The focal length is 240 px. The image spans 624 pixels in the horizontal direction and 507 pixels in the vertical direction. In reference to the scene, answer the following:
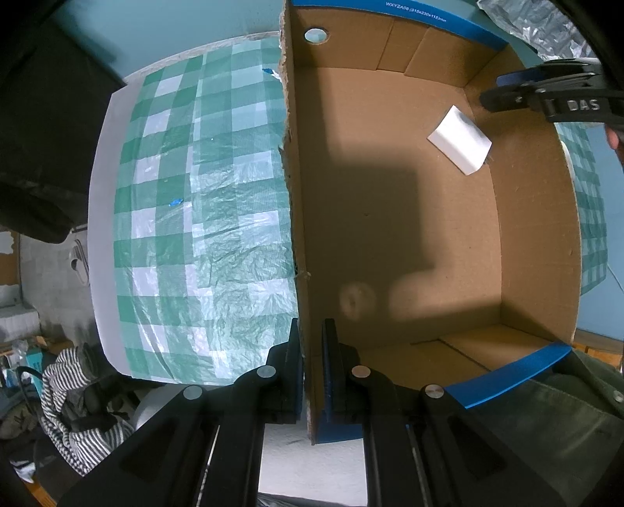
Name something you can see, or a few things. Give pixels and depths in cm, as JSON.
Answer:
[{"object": "cardboard box", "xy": [410, 234], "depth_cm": 20.1}]

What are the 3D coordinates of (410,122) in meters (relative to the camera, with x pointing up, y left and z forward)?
(0.142, -0.101, 0.198)

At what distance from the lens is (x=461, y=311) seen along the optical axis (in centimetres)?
20.3

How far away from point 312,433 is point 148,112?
0.340 meters

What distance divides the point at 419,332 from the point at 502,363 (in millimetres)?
90

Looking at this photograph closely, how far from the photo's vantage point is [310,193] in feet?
0.645

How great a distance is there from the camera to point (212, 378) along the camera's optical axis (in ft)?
0.655

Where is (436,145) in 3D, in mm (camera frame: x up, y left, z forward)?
(117, -126, 193)

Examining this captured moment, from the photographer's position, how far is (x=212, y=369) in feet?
0.655

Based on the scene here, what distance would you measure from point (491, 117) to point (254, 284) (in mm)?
306

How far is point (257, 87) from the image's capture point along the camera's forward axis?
7.71 inches

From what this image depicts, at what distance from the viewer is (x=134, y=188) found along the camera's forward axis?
195 mm

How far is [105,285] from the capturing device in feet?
0.639

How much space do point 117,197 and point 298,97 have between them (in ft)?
0.727

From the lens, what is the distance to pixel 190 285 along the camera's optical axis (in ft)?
0.652
